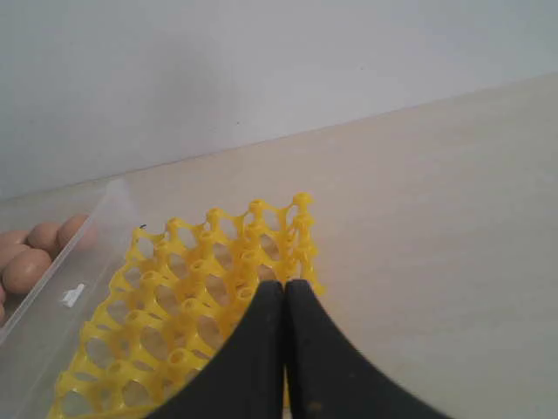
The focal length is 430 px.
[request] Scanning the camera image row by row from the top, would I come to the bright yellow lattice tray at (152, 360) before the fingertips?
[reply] No.
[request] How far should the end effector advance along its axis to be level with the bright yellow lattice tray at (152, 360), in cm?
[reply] It's 18.3 centimeters.
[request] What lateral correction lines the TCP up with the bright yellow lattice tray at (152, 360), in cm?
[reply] Close to 10.2 centimeters left.
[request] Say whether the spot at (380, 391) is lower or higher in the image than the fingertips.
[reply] The spot at (380, 391) is lower in the image.
